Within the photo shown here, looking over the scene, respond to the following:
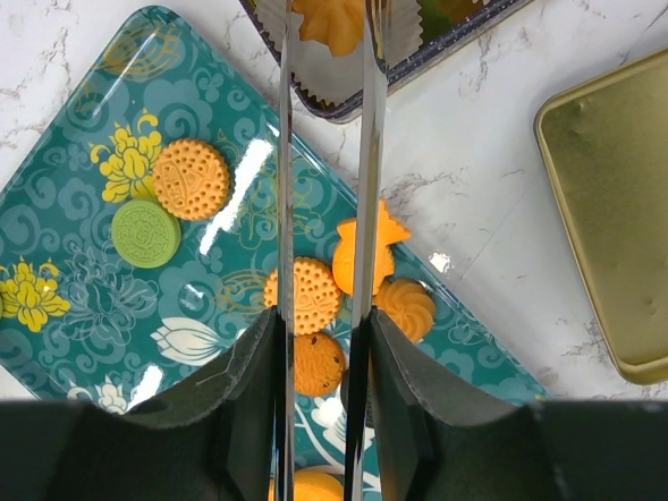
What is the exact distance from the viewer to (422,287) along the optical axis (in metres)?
0.265

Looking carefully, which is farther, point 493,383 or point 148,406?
point 493,383

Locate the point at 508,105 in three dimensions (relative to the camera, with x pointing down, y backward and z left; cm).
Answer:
(-8.0, -24.8, -9.7)

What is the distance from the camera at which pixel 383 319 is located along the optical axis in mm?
132

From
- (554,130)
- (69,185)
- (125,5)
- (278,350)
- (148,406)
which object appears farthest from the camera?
(69,185)

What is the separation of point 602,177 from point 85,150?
31.1 centimetres

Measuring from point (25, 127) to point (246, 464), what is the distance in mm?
306

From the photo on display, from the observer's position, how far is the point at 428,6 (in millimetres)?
217

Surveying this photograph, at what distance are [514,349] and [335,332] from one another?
0.112 metres

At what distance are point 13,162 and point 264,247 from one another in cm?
18.3

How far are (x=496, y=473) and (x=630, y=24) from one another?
0.274m

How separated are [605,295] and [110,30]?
335mm

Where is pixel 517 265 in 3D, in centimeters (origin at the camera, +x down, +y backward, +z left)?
(0.9, -26.4, -10.9)

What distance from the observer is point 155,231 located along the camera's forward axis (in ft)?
0.908

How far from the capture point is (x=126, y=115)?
0.274 metres

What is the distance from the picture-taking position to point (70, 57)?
0.275m

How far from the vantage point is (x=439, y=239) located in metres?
0.267

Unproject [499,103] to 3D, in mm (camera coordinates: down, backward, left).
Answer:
(-82, -248, -92)

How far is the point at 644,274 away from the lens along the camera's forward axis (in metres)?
0.253

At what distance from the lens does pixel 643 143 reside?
0.240m

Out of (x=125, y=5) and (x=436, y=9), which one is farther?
(x=125, y=5)

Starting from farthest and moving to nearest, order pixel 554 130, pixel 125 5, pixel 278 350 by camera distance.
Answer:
1. pixel 125 5
2. pixel 554 130
3. pixel 278 350

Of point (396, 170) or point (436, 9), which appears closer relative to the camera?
point (436, 9)
